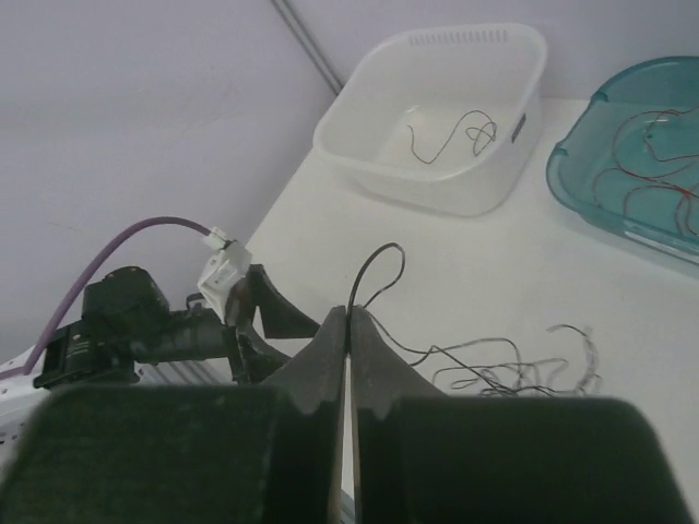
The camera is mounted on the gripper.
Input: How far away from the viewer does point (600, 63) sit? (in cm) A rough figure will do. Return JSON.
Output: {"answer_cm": 61}
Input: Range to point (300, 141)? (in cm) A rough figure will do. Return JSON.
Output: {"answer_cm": 102}
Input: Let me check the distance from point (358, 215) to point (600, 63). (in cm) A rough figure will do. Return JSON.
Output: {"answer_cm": 44}
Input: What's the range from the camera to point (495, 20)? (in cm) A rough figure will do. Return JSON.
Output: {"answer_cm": 64}
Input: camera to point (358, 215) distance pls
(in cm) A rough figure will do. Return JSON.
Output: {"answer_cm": 81}
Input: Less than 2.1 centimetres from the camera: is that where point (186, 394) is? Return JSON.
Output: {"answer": false}
